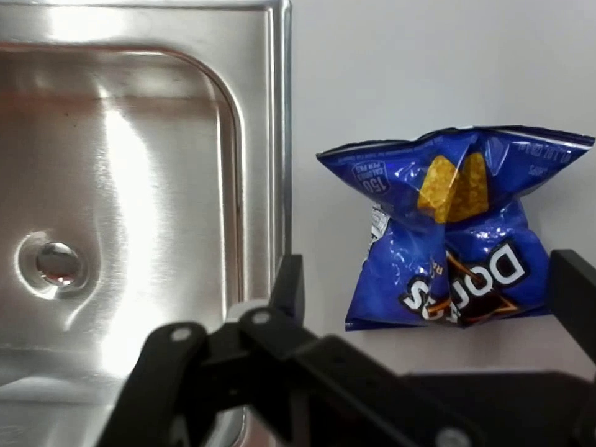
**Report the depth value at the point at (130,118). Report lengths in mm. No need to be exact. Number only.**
402

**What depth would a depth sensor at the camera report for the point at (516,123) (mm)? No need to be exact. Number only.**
262

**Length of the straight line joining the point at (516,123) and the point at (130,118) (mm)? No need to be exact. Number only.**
309

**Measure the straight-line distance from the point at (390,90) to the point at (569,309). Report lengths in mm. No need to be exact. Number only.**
172

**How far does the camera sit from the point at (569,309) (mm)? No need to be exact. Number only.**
137

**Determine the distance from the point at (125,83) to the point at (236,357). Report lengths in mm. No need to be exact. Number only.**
338

